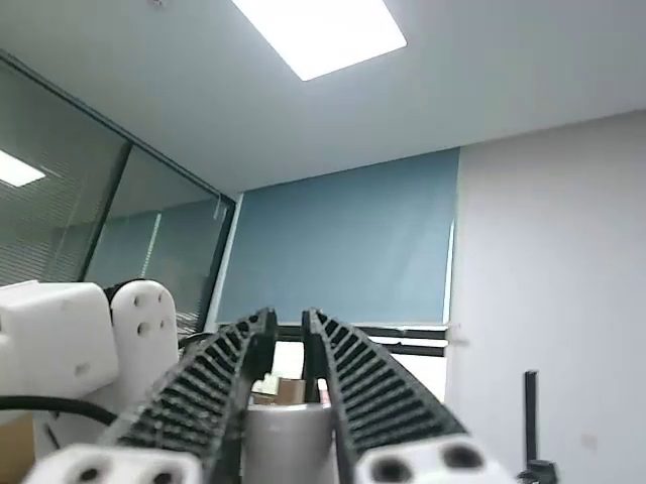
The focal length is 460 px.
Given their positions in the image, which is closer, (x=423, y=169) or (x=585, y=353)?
(x=585, y=353)

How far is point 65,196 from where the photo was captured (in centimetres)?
280.6

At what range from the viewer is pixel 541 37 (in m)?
1.83

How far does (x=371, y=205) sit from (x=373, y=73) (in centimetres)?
86.4

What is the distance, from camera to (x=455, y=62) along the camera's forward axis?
79.74 inches

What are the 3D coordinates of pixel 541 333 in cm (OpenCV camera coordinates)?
(97.4, 42.3, 200.0)

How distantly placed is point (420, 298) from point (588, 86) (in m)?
1.25

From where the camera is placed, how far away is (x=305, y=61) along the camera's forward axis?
1944 mm

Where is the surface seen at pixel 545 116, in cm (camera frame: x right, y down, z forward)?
(110.8, -58.4, 223.5)

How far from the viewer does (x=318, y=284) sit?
9.287 ft

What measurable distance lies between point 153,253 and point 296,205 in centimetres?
106.5

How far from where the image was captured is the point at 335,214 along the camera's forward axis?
2959mm

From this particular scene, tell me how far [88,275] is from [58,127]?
3.053 feet

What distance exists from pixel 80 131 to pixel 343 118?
1.69 metres

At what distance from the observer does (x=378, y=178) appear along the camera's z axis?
9.402 ft

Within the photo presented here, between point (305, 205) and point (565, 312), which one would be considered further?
point (305, 205)

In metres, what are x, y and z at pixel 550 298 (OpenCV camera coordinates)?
(1.028, 0.277, 2.028)

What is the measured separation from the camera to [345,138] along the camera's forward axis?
2.71m

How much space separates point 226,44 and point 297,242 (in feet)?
4.37

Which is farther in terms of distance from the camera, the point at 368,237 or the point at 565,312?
the point at 368,237

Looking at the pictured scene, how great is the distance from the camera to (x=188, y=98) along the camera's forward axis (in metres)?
2.63
